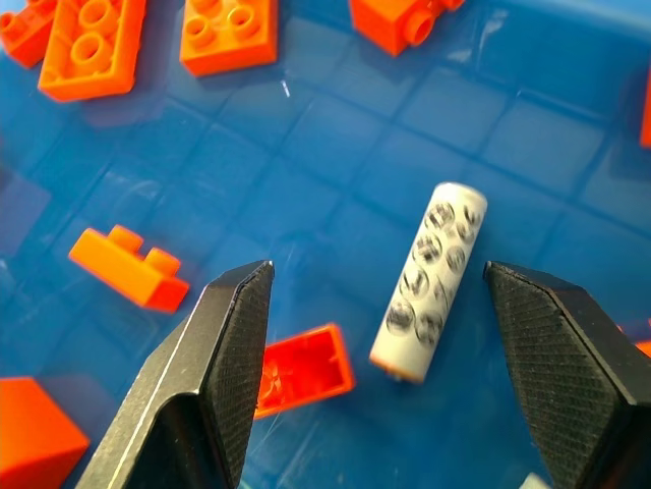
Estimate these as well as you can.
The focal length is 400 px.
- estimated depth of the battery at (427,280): 3.8 inches
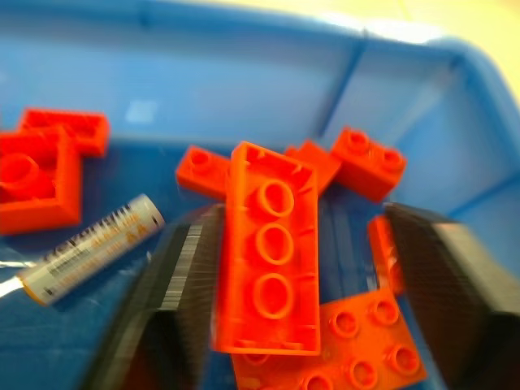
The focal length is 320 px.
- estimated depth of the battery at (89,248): 4.5 inches
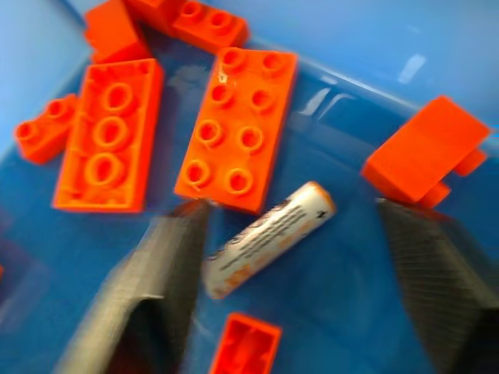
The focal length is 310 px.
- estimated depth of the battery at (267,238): 3.9 inches
